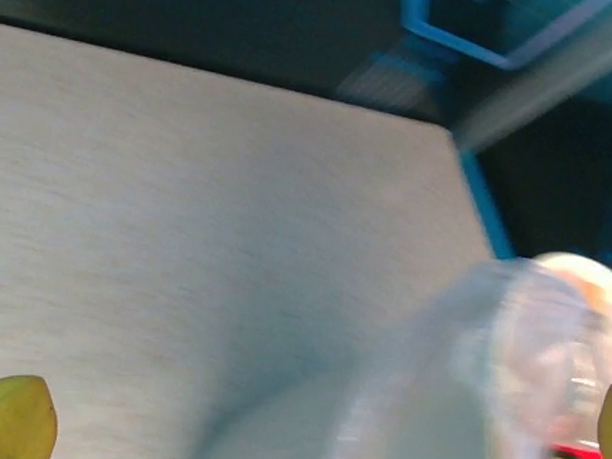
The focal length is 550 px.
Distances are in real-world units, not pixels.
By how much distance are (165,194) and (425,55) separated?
39.1cm

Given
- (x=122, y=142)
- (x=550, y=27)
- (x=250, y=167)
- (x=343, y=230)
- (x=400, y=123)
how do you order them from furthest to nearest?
1. (x=400, y=123)
2. (x=550, y=27)
3. (x=343, y=230)
4. (x=250, y=167)
5. (x=122, y=142)

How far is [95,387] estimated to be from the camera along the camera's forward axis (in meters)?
0.415

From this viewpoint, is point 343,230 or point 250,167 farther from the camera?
point 343,230

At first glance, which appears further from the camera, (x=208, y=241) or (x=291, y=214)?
(x=291, y=214)

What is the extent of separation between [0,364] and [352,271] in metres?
0.360

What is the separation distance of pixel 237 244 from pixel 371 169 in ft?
0.836

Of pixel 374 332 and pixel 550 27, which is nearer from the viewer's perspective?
pixel 374 332

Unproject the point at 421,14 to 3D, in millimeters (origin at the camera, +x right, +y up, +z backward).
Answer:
(134, 248, -623)

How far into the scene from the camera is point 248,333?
512 mm

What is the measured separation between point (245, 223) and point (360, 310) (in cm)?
16.0

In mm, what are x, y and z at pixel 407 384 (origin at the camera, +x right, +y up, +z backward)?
(44, -67, -239)

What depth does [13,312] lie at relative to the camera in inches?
15.80

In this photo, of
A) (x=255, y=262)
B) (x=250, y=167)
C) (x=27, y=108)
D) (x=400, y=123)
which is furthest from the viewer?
(x=400, y=123)

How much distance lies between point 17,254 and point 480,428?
1.177 ft

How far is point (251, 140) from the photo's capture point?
61.3 centimetres

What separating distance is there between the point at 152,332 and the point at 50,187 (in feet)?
0.477

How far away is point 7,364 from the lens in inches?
15.22

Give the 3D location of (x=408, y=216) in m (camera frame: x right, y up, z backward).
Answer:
(0.136, 0.018, -0.730)

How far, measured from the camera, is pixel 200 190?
0.545 m

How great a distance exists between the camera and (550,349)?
9.14 inches

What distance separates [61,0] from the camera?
485 millimetres

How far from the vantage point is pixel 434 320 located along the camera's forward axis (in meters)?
0.250
